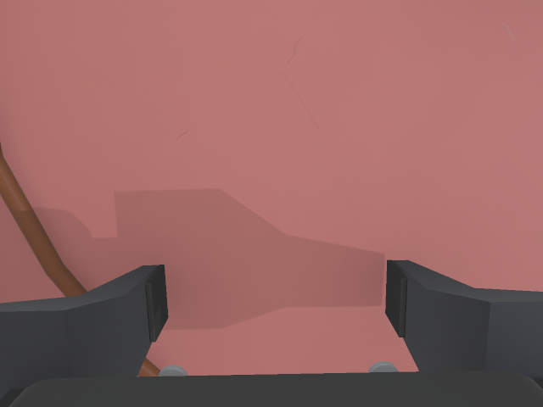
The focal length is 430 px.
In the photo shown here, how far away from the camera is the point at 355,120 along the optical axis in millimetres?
127

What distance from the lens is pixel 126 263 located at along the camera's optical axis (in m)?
0.135

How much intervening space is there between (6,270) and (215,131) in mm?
79

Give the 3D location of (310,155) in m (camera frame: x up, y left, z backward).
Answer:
(0.014, -0.012, -0.129)

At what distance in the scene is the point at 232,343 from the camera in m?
0.142

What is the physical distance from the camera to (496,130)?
12.8 cm

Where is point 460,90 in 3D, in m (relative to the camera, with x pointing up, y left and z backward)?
(0.033, -0.055, -0.126)

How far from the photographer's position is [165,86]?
0.124 metres

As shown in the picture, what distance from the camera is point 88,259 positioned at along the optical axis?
0.135 meters

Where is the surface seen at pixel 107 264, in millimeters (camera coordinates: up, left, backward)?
(-19, 52, -135)

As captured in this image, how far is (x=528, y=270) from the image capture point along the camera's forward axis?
0.454 ft

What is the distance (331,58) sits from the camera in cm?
12.3

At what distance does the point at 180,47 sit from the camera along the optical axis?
0.121 m
